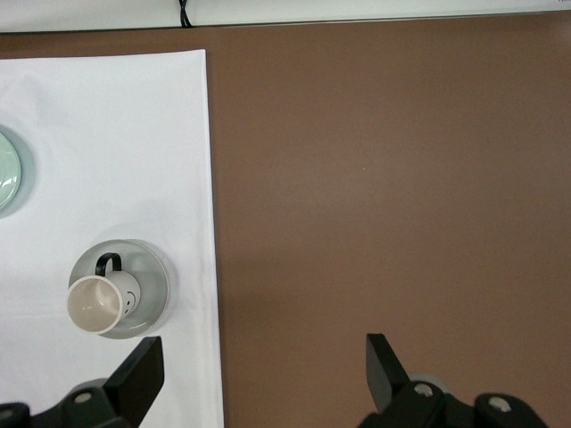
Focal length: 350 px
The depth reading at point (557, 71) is 64 cm.
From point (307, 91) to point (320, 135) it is 9 cm.
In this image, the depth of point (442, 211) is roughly 64 cm.
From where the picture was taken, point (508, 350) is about 64 cm away.
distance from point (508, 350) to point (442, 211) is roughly 29 cm
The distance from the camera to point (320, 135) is 65 cm.
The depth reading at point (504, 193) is 64 cm.
